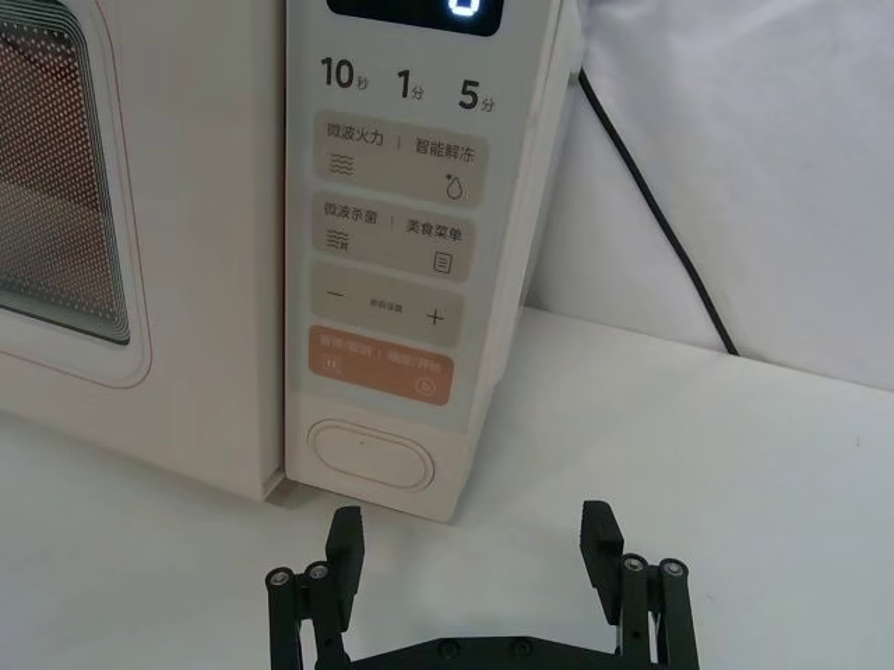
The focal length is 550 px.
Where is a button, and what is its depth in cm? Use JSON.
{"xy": [393, 461], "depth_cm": 23.9}
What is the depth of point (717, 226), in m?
0.438
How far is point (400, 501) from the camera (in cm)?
25.1
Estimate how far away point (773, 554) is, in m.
0.277
